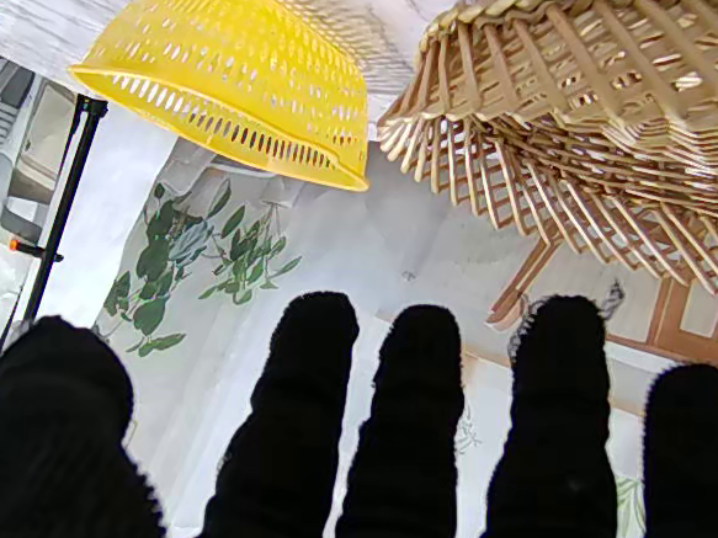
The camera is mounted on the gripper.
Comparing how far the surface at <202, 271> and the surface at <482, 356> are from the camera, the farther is the surface at <202, 271>.
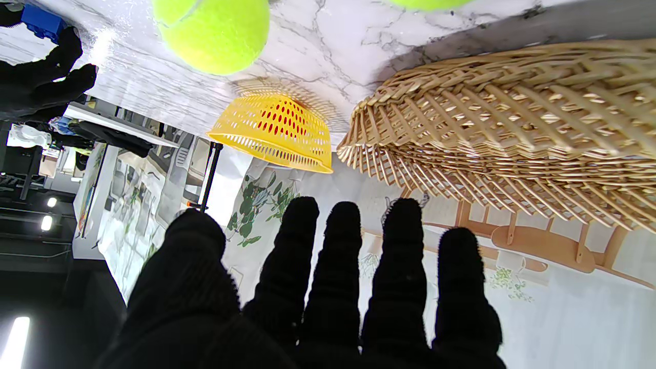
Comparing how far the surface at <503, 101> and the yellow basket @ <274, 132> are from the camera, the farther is the yellow basket @ <274, 132>.
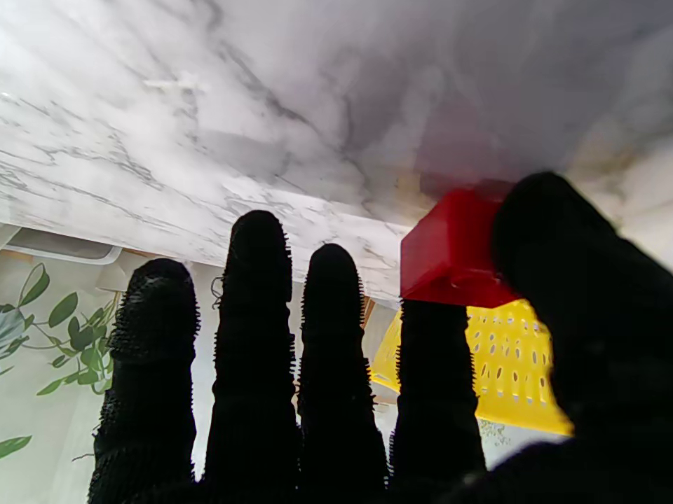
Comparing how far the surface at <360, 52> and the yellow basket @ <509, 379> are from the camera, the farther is the yellow basket @ <509, 379>.
